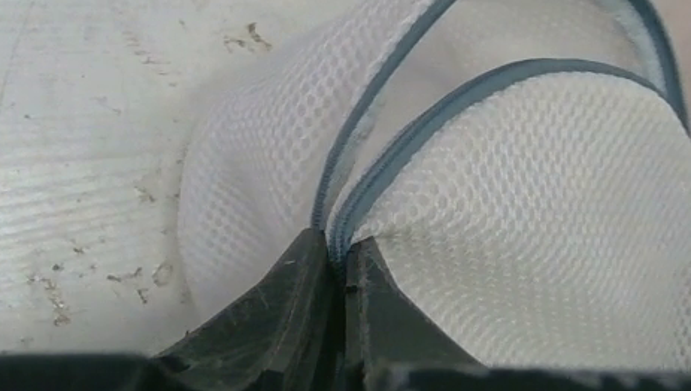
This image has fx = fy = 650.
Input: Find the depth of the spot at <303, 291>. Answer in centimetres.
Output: 10.7
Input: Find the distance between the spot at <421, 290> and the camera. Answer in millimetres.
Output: 162
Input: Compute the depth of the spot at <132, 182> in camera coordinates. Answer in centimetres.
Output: 25.3
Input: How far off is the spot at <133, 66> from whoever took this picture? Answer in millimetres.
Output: 259
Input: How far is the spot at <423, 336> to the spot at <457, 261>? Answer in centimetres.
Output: 8.1
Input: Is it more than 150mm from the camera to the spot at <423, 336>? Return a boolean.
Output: false
